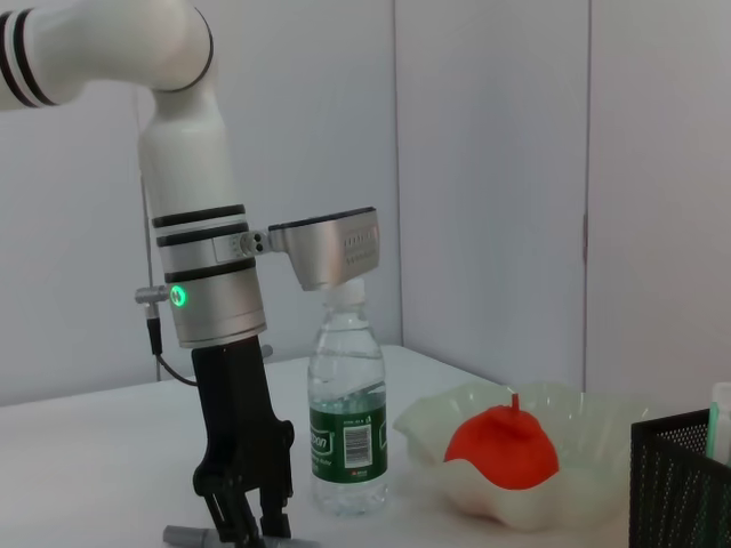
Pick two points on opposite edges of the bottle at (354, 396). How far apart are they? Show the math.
Actual span: about 5.8 cm
Opposite edges: (308, 398), (385, 396)
Span in the image = sqrt((385 - 308)^2 + (398 - 396)^2) = 77 px
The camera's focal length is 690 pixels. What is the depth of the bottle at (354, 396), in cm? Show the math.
Distance from the camera = focal length * actual span / span in the image = 690 * 5.8 / 77 = 52.0 cm
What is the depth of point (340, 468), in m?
0.52
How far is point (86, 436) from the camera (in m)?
0.72
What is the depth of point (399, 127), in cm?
104.1
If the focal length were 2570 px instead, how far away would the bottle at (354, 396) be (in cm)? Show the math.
Distance from the camera = focal length * actual span / span in the image = 2570 * 5.8 / 77 = 193.6 cm
